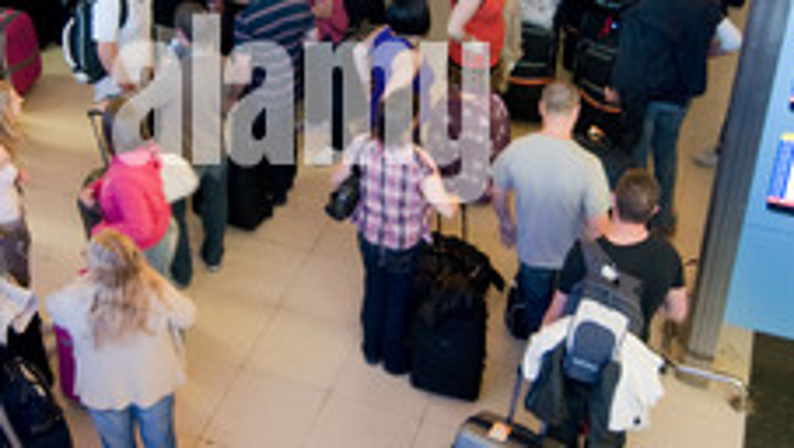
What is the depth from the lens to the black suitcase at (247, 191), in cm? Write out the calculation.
Opposite edges: (250, 166), (250, 232)
True size across the view ≈ 33.9 cm
Apparent size = 232 − 166 = 66 px
Focal length ≈ 1140 px
Depth = focal length × true size ÷ apparent size = 1140 × 33.9 ÷ 66 = 585.5 cm
